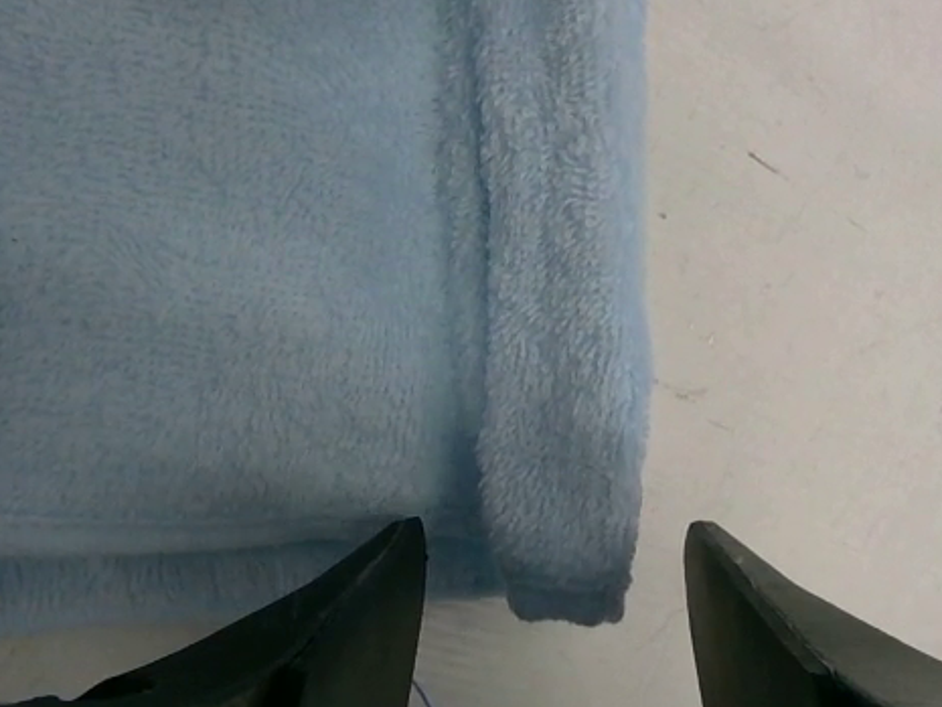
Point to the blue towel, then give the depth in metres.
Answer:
163,252, 0.125 metres
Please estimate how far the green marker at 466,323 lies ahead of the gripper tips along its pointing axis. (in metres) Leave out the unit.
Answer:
green marker not found
